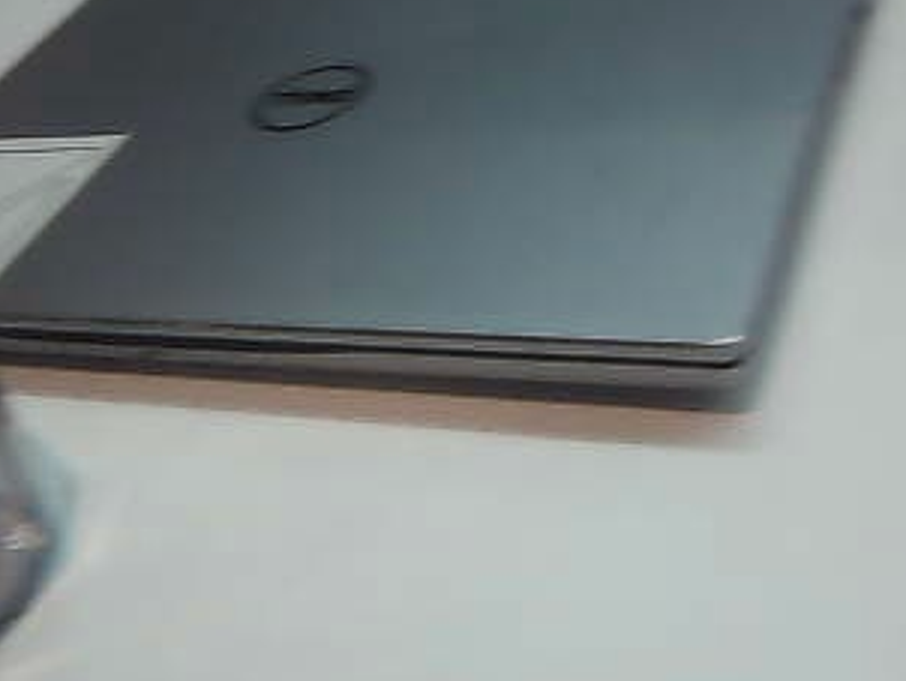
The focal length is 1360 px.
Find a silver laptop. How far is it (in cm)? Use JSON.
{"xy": [499, 160], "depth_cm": 37.1}
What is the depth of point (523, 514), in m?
0.291
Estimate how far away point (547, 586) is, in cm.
27.3
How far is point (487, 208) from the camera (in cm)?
35.4
